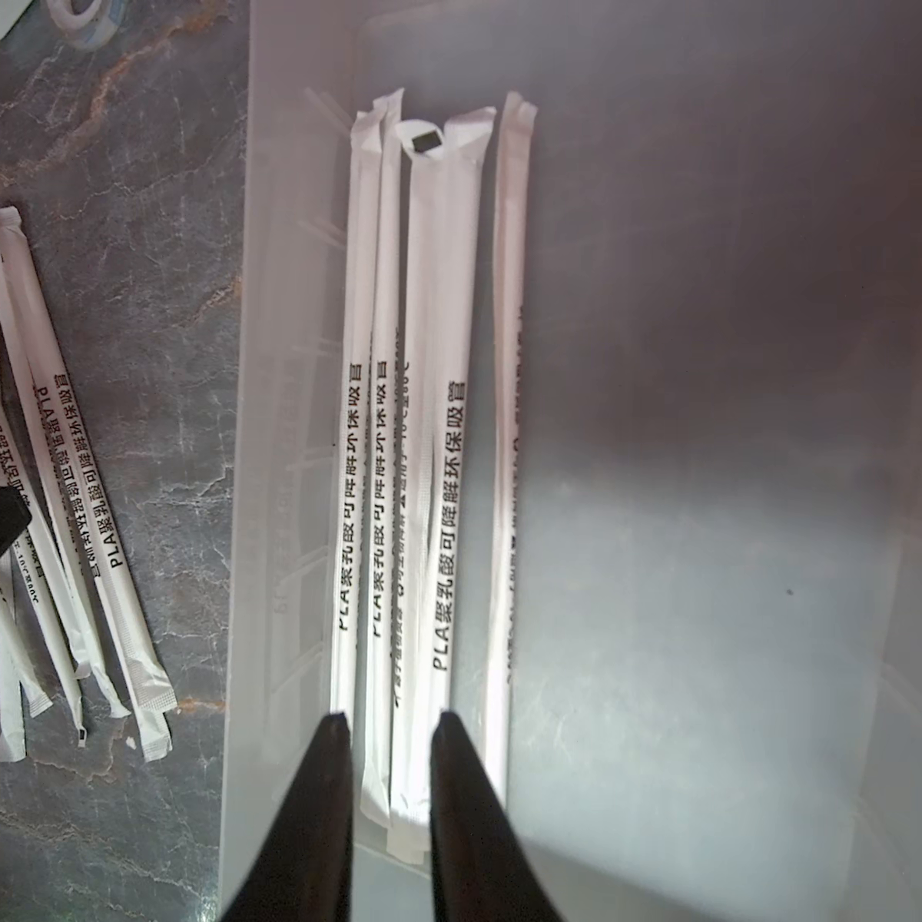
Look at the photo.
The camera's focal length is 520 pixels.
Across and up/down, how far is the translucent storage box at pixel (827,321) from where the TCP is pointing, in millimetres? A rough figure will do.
right: 116 millimeters, up: 56 millimeters
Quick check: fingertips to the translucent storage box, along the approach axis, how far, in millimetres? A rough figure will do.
~75 millimeters
